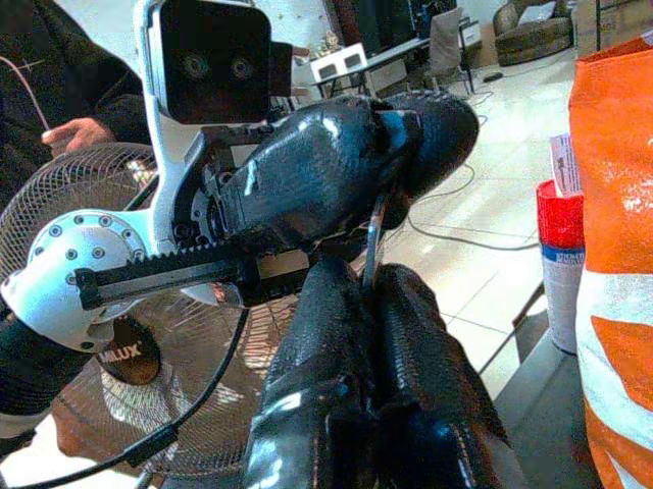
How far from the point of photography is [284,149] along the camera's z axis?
0.082 m

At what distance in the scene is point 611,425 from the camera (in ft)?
0.940

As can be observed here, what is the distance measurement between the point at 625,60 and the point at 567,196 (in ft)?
0.387

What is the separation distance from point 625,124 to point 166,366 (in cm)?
52.5

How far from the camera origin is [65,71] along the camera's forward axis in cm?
78.8

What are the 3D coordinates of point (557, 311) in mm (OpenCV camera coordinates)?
(254, 78, 442)

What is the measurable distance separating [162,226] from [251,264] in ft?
0.152

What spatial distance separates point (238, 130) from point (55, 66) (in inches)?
33.86

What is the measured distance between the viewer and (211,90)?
0.148m

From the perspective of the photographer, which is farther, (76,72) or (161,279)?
(76,72)

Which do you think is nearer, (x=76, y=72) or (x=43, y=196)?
(x=43, y=196)

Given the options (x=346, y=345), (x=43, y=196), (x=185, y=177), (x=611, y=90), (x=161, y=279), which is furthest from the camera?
(x=43, y=196)

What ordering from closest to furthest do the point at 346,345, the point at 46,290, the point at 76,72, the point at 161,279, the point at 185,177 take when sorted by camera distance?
1. the point at 346,345
2. the point at 161,279
3. the point at 185,177
4. the point at 46,290
5. the point at 76,72

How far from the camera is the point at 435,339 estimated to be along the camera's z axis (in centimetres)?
6.8

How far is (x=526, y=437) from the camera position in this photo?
1.340 ft

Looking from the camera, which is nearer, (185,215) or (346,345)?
(346,345)

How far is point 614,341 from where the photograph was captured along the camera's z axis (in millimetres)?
260

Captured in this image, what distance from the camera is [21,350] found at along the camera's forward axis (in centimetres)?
19.7

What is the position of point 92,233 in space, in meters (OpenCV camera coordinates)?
(-0.112, -0.003, 0.196)

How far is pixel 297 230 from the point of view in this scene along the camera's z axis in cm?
8.7

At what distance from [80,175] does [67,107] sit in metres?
0.413

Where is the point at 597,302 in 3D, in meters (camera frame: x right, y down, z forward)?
(0.179, 0.041, 0.266)
